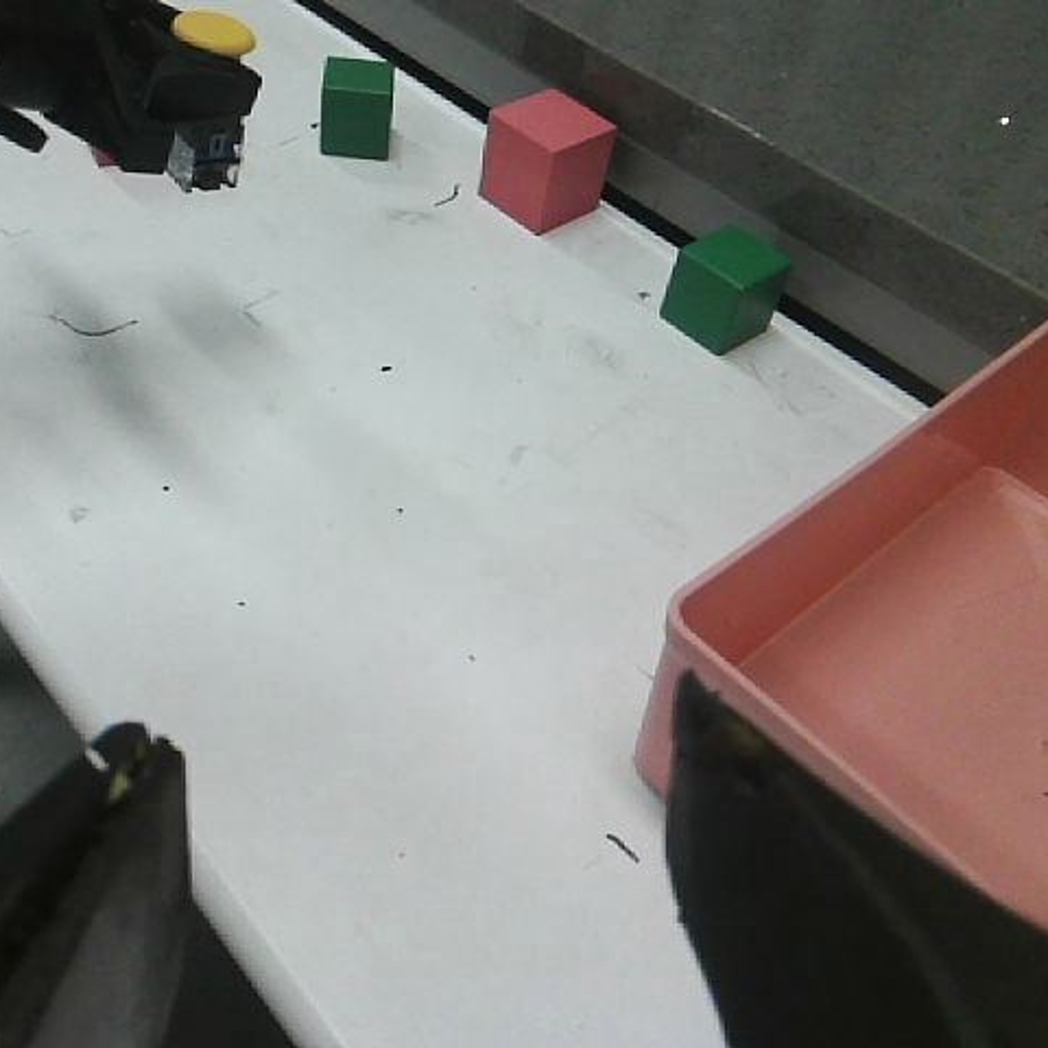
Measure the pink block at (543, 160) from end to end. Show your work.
True size ≈ 9.1 cm
Opposite edges: (528, 228), (560, 92)
Apparent size = sqrt((560 - 528)^2 + (228 - 92)^2) = 140 px
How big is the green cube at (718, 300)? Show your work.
True size ≈ 7.0 cm
Opposite edges: (701, 341), (748, 231)
Apparent size = sqrt((748 - 701)^2 + (341 - 231)^2) = 120 px
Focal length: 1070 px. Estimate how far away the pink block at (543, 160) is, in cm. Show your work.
Distance = focal length * true size / apparent size = 1070 * 9.1 / 140 = 69.5 cm
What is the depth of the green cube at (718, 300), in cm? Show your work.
Distance = focal length * true size / apparent size = 1070 * 7.0 / 120 = 62.4 cm
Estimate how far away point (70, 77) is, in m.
0.46
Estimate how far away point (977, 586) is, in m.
0.53
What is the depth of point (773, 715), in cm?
35.6
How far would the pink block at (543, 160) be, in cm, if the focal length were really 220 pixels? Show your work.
Distance = focal length * true size / apparent size = 220 * 9.1 / 140 = 14.3 cm
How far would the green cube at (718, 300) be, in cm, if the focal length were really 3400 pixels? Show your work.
Distance = focal length * true size / apparent size = 3400 * 7.0 / 120 = 198.3 cm
